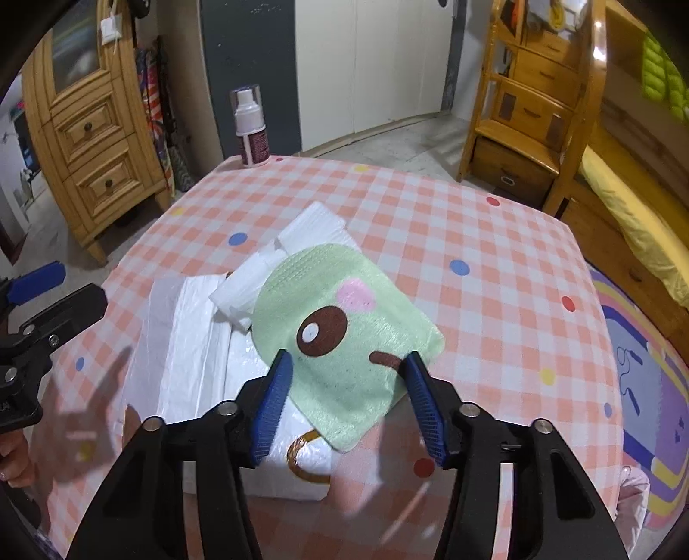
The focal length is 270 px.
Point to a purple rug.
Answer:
[637,379]

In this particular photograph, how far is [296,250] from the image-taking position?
13.3 cm

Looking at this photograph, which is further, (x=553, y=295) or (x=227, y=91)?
(x=227, y=91)

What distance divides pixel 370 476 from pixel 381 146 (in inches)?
59.60

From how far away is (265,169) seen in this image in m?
0.258

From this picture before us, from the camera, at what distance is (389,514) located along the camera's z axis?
0.083 meters

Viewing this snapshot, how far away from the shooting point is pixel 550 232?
0.683ft

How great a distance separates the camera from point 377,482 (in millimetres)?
93

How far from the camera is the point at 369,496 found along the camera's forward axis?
8.9cm

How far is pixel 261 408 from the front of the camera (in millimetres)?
80

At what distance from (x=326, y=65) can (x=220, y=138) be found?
0.577m

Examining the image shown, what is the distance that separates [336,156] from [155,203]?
0.936m

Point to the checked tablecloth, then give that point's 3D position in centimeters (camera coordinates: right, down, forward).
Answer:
[474,241], at (9.9, -4.0, 18.9)

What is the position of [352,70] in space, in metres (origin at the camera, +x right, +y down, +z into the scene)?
(0.021, -1.079, 0.950)

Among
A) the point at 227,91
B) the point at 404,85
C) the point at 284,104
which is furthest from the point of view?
the point at 404,85

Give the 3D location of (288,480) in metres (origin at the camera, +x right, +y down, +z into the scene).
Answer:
(-0.025, 0.080, 0.091)

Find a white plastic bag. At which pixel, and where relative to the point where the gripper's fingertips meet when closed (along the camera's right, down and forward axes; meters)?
[194, 328], offset (-0.088, -0.017, 0.002)

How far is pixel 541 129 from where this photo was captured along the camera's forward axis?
85.2cm

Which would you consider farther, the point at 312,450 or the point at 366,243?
the point at 366,243

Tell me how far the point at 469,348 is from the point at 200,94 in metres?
1.048
